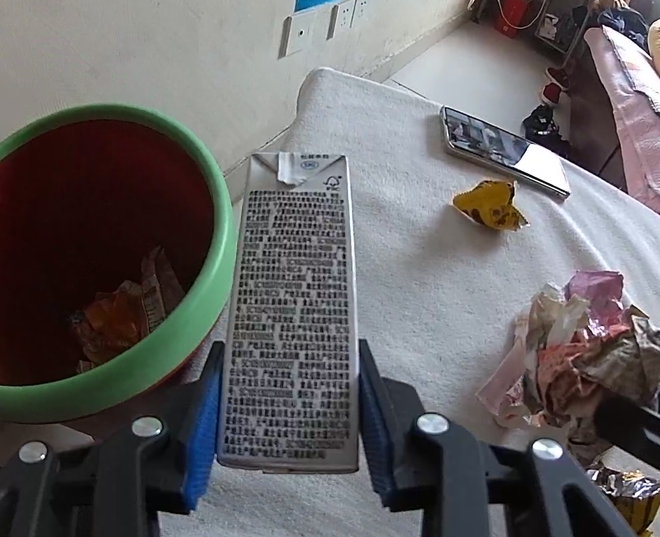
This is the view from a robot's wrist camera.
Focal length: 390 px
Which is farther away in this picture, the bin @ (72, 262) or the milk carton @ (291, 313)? the bin
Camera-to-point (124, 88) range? 408mm
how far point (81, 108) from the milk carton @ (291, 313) 279mm
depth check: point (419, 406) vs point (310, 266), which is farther point (310, 266)
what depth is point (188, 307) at 190mm
